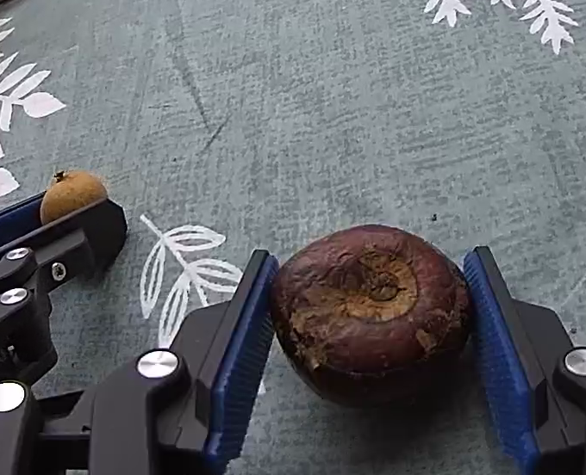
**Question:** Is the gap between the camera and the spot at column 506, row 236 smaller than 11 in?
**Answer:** Yes

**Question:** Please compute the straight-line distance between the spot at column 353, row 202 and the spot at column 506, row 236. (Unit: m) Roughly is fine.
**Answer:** 0.05 m

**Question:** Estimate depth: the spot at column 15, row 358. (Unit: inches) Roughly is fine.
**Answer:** 4 in

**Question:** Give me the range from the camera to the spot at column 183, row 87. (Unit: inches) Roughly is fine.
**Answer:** 8 in

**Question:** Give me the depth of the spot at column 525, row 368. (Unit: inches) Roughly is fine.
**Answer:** 3 in

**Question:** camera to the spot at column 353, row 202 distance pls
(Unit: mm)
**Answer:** 153 mm

